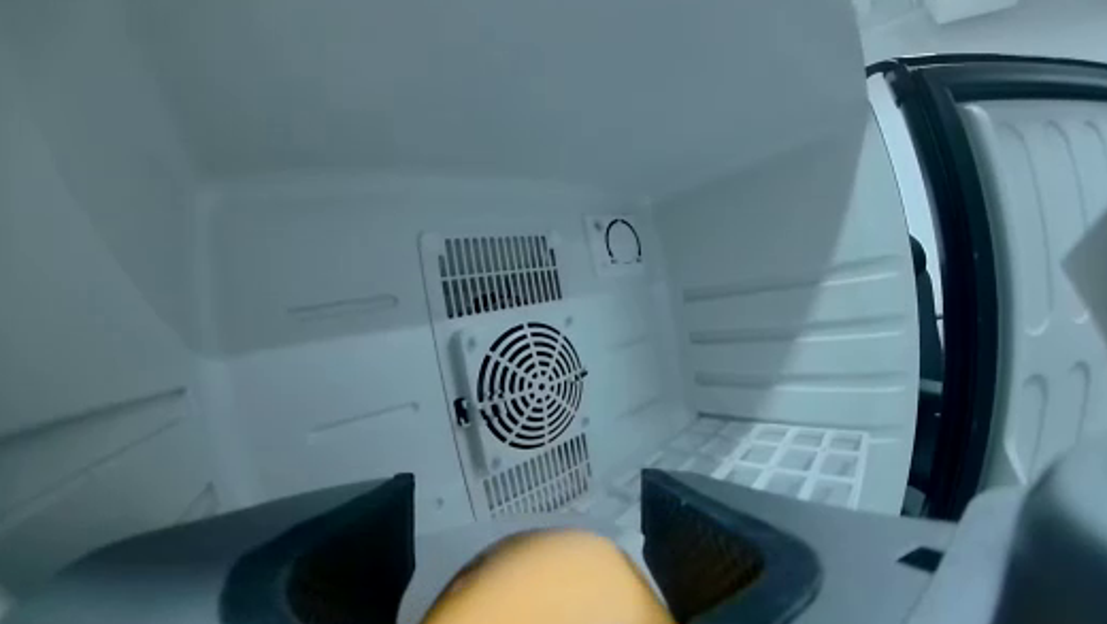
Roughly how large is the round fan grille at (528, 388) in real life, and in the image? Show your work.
Actual span ~ 8.1 cm
Opposite edges: (502, 441), (557, 330)
Apparent span = sqrt((557 - 502)**2 + (441 - 330)**2) = 124 px
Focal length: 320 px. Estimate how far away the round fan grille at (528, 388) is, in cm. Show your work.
Distance from the camera = focal length * actual span / apparent span = 320 * 8.1 / 124 = 20.9 cm
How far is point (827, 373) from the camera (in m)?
0.198
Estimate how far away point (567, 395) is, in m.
0.221
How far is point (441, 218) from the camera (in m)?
0.189
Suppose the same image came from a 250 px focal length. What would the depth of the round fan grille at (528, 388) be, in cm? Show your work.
Distance from the camera = focal length * actual span / apparent span = 250 * 8.1 / 124 = 16.3 cm
